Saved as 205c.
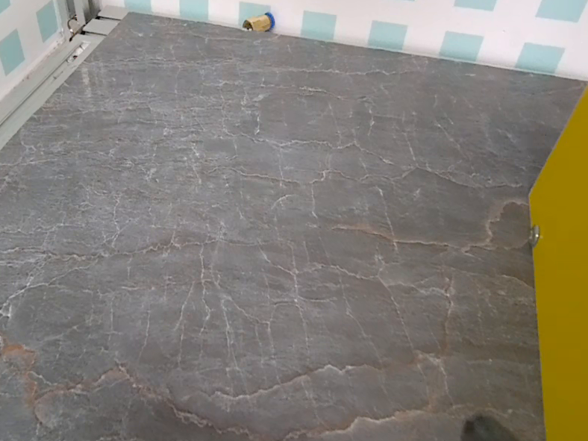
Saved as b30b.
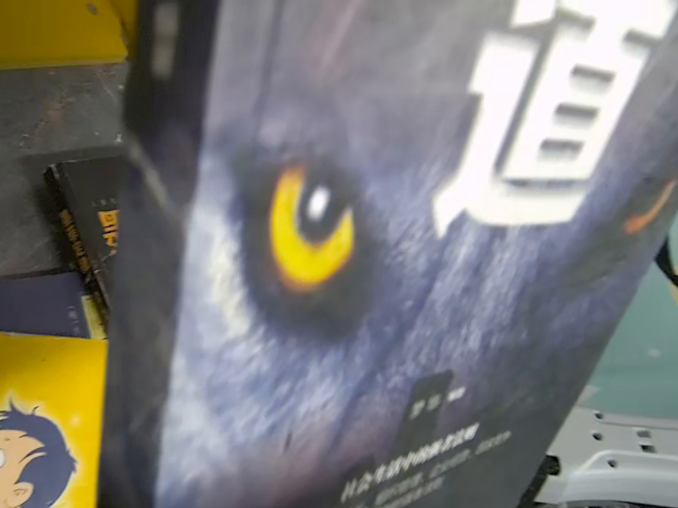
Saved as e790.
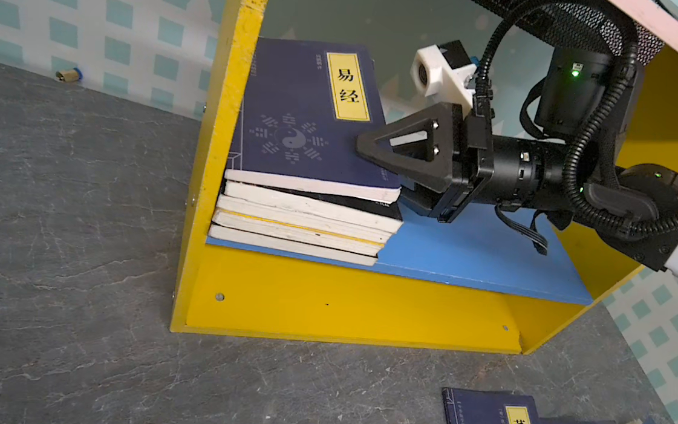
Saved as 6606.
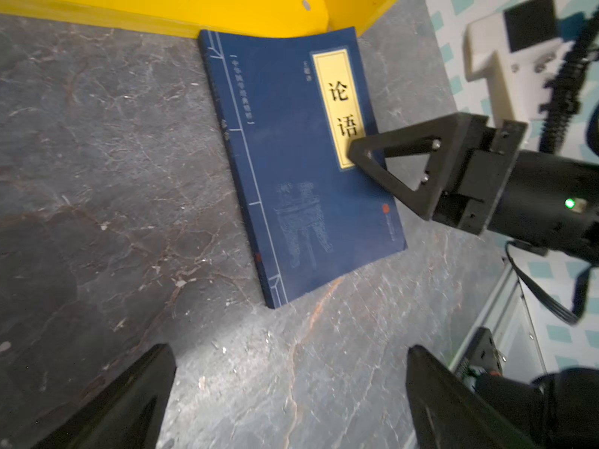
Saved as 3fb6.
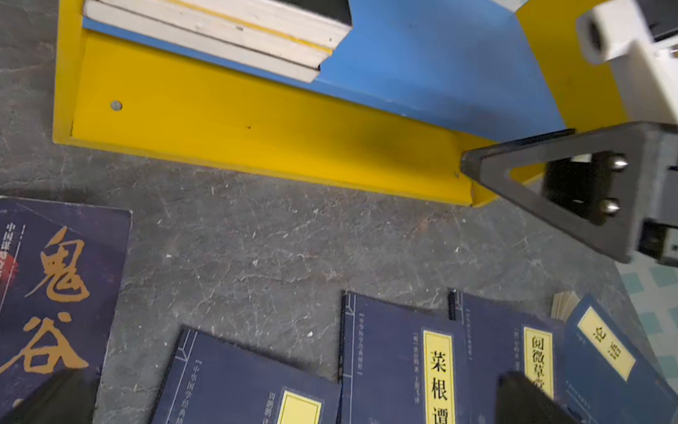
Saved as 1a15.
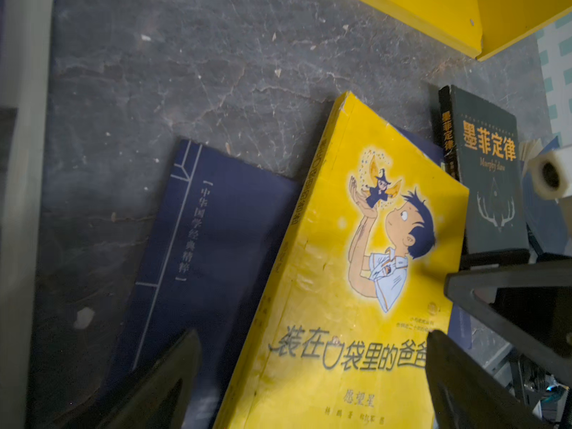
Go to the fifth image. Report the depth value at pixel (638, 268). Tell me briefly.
Somewhere near 30.0 in.
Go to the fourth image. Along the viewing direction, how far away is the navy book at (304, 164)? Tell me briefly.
It's 7.7 in away.
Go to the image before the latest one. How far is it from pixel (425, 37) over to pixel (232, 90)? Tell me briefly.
That's roughly 7.7 in.
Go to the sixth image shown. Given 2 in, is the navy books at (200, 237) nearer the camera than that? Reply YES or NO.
NO
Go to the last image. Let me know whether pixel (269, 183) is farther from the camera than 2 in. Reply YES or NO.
YES
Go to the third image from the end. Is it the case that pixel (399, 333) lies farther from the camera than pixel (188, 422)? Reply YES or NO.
YES
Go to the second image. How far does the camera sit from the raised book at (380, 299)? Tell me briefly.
Estimated at 3.3 in.
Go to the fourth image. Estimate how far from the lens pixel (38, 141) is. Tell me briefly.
Approximately 4.5 in.
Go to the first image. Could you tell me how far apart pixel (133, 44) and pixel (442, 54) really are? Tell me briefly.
It comes to 10.4 in.
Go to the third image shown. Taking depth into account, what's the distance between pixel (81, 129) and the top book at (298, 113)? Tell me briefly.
Straight line: 13.6 in.
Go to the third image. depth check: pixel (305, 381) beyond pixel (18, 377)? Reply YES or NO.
YES
